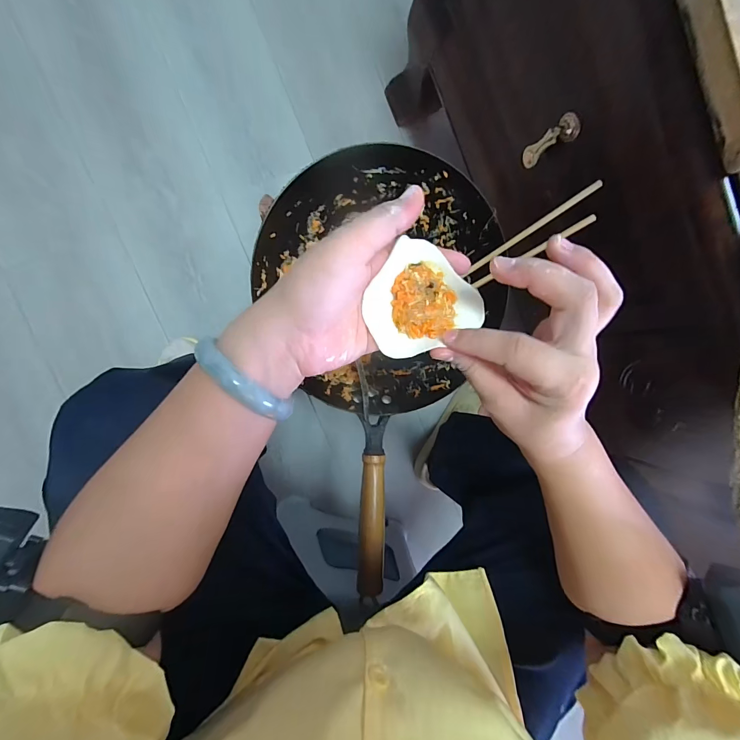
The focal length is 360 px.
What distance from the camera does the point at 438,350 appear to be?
232mm

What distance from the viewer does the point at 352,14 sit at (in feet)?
2.320

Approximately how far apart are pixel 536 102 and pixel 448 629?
0.602m

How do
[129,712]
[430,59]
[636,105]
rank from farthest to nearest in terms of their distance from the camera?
[430,59]
[636,105]
[129,712]

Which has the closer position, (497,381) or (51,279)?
(497,381)

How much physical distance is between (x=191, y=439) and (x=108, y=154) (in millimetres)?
713

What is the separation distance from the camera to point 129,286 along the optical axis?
0.651m

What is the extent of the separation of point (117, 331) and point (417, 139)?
2.326 ft

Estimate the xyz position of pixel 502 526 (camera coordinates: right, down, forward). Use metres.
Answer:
(0.144, 0.170, 0.391)

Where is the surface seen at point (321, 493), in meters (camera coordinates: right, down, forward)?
(-0.099, 0.253, 0.737)

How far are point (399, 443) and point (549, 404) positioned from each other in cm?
57.9

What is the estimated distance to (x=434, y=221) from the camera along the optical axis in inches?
18.02

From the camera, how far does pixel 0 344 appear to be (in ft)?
2.071

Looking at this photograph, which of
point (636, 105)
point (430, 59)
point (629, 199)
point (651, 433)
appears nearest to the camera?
point (636, 105)

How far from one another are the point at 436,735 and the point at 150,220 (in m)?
0.797

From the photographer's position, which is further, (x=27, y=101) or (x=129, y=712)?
(x=27, y=101)

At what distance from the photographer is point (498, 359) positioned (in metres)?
0.209

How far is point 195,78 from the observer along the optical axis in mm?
666

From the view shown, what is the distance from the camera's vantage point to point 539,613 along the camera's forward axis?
13.92 inches

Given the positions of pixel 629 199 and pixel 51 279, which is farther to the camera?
pixel 51 279

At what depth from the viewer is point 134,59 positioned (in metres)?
0.645

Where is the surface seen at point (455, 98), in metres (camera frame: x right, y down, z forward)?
(0.134, -0.424, 0.560)

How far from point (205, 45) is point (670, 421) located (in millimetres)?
983
